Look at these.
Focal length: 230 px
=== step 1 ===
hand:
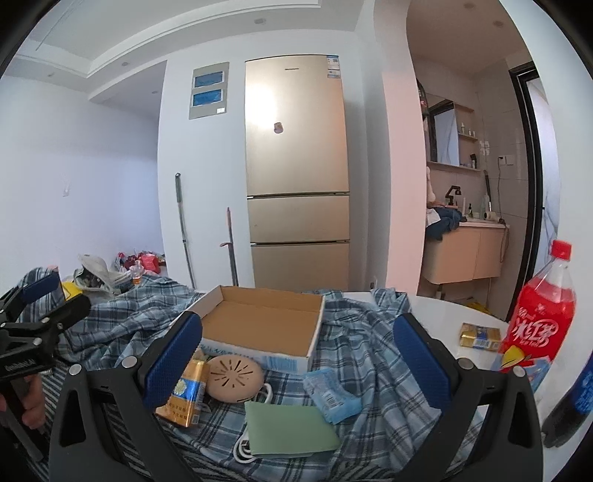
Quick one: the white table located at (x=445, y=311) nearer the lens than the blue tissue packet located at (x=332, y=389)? No
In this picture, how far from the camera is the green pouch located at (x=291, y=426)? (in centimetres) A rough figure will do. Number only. 18
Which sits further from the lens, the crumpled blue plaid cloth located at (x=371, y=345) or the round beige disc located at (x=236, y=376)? crumpled blue plaid cloth
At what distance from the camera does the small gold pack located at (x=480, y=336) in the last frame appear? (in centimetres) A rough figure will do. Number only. 28
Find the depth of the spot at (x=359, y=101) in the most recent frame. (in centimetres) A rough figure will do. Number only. 146
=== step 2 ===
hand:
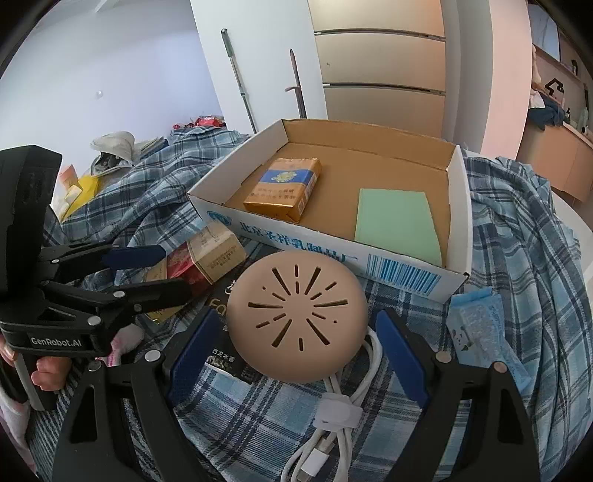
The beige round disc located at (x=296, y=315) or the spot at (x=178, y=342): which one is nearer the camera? spot at (x=178, y=342)
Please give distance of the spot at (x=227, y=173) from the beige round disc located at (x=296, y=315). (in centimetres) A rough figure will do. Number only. 19
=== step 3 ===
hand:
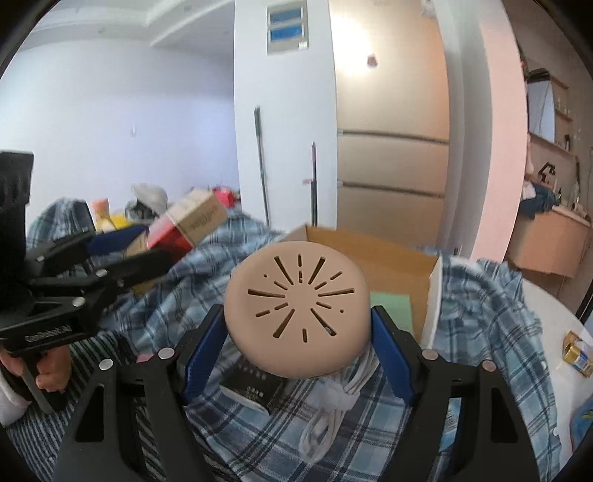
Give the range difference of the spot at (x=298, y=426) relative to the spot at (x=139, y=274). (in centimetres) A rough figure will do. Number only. 3
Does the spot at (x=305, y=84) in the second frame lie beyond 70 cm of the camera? Yes
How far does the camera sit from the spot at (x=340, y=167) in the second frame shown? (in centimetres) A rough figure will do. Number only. 25
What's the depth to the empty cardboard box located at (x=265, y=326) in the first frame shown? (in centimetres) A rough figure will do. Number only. 41
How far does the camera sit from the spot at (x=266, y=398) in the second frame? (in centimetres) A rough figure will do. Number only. 12
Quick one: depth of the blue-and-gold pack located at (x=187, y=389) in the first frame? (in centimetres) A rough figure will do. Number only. 20
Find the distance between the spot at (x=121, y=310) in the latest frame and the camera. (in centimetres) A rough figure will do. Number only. 23
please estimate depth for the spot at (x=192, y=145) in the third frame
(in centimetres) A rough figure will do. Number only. 268
